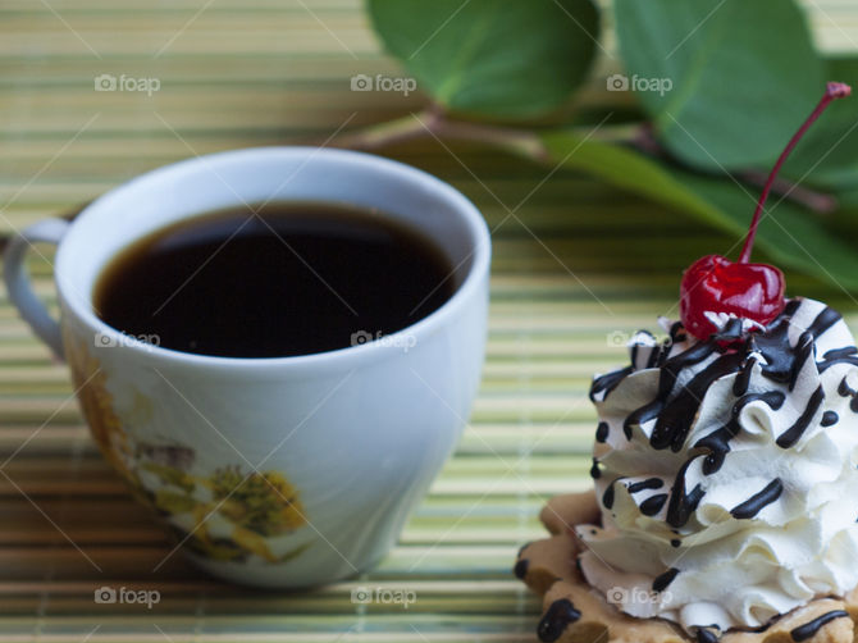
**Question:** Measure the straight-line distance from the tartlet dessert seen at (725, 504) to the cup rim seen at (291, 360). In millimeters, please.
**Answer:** 80 millimeters

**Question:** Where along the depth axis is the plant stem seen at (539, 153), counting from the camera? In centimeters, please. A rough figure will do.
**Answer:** 49 centimeters

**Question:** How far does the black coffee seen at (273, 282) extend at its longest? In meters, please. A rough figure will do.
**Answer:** 0.07 meters

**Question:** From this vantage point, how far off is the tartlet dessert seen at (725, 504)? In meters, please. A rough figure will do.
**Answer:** 0.36 meters

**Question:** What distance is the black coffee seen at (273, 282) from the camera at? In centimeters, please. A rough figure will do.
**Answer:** 40 centimeters

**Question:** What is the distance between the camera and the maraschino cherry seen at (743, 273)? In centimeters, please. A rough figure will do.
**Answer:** 37 centimeters

